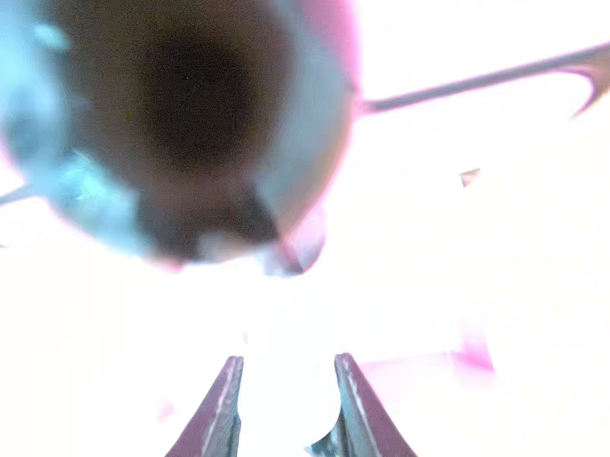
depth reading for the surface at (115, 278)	0.173 m.
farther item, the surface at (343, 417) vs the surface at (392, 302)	The surface at (392, 302).
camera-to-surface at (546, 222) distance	0.165 m.
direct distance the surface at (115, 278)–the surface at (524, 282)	0.263 m.
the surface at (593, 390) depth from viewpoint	0.148 m.
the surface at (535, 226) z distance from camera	0.165 m.
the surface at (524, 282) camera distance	0.160 m.
